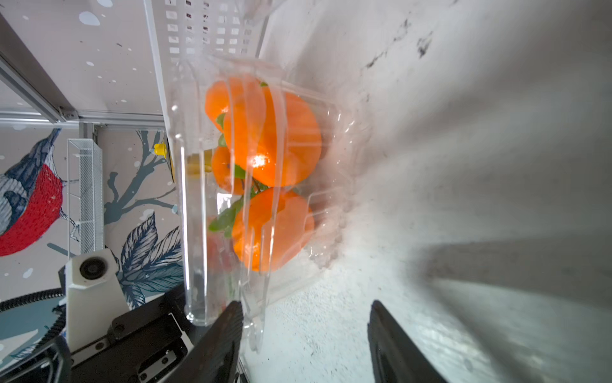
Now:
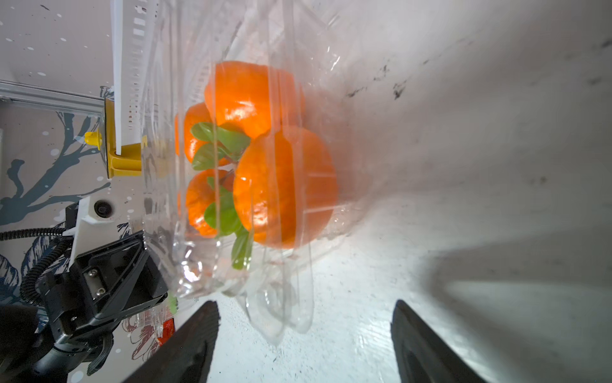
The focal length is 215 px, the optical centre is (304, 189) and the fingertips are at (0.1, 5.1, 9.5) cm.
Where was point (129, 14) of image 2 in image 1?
[163, 40]
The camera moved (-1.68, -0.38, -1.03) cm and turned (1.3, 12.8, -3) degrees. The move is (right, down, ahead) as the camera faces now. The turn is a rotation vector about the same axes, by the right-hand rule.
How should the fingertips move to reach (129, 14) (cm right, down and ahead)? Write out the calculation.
In image 1: (163, 40)
Lens distortion: small
Corrected for the turn = (163, 40) rotated by (-1.3, -12.8, 3) degrees = (95, 9)
Parallax in x = 95 − 129 = -34 px
Pixels from centre = 95 − 304 = -209 px
Depth = (focal length × move right − pixels from centre × move ahead) ÷ parallax = (215 × (-1.68) − (-209) × (-1.03)) ÷ (-34) = (-361.2 − 215.27) ÷ (-34) = -576.47 ÷ (-34) = 17.0 cm
Right of the camera ≈ -13.9 cm
Down from the camera ≈ -13.0 cm
Offset = (right, down, depth) − fingertips = (-13.9, -13.0, 17.0) − (0.1, 5.1, 9.5) = (-14.0, -18.1, 7.5) cm
Between the fingers? no
